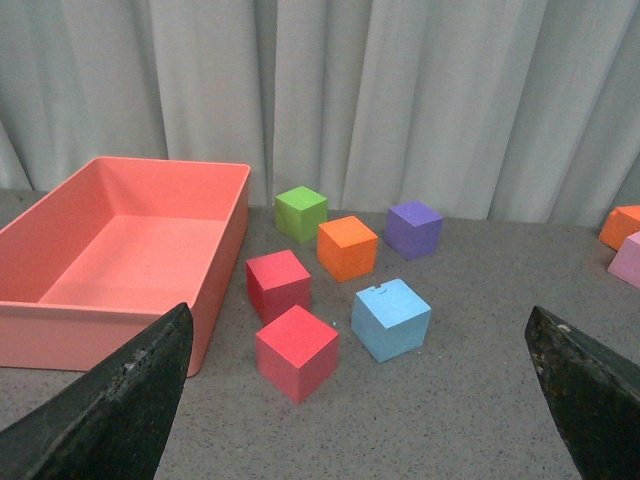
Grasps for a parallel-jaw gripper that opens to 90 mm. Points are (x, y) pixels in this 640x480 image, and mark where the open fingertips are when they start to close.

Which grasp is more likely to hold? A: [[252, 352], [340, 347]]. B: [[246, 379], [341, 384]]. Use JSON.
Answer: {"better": "A", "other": "slips"}

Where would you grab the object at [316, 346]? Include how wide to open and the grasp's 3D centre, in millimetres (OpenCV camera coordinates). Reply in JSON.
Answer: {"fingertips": [[252, 356], [341, 357]], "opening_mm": 90, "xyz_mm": [-22, 112, 404]}

